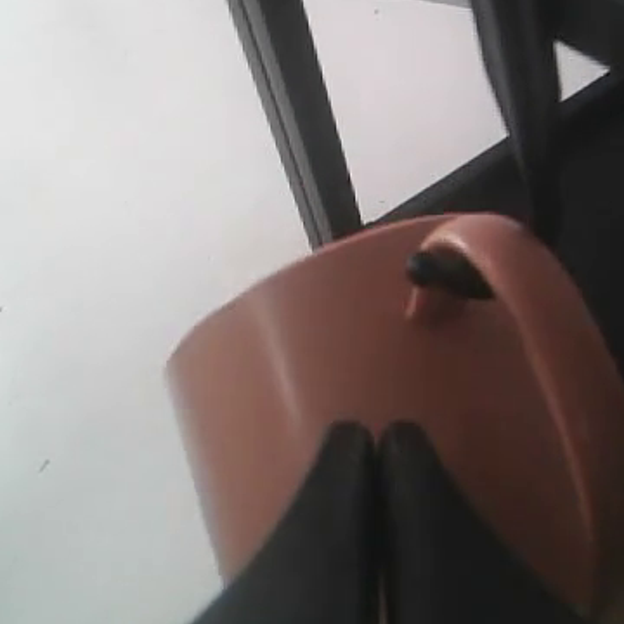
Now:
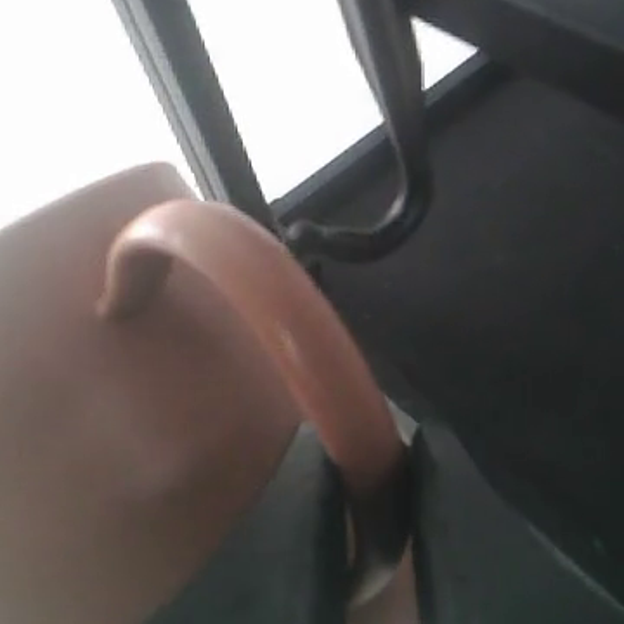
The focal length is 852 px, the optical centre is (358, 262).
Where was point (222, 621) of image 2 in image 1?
on the gripper
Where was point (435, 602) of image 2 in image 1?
on the gripper
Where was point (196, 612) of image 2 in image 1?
on the gripper
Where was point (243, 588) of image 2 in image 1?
on the gripper
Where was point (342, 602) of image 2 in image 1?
on the gripper
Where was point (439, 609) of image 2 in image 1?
on the gripper
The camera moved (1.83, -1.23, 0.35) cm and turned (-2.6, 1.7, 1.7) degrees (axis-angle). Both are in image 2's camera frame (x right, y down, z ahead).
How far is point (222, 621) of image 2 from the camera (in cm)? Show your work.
Same point in image 1: it moves with the camera, so can't triangulate
Depth by eye ≈ 7.2 cm
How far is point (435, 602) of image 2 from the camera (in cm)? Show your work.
Same point in image 1: it moves with the camera, so can't triangulate
Depth by eye ≈ 9.3 cm
